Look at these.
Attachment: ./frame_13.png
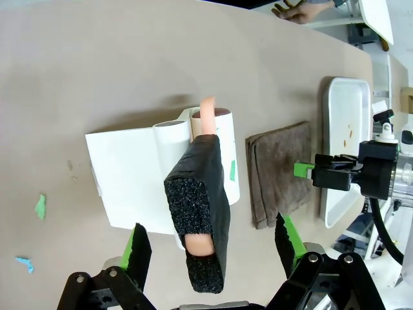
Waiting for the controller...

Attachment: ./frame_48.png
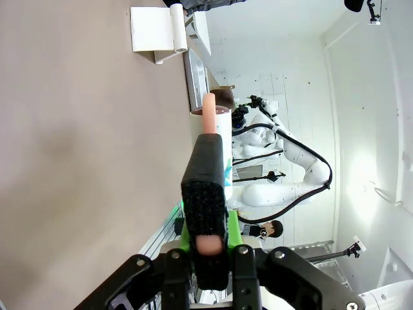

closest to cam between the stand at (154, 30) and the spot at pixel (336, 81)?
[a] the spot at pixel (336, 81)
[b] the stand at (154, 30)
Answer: b
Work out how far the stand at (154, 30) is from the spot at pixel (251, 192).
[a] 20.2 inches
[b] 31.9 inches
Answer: b
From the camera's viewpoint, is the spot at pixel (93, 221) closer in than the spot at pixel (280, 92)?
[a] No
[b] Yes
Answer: b
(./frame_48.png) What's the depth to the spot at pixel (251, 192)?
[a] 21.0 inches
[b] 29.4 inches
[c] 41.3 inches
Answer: c
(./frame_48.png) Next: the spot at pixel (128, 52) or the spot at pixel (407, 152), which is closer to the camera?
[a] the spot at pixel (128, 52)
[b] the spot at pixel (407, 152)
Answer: a
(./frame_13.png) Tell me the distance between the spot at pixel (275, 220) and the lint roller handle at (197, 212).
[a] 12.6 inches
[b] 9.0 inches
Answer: a
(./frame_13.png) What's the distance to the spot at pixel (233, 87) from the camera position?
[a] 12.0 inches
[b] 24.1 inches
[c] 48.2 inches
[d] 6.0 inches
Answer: a
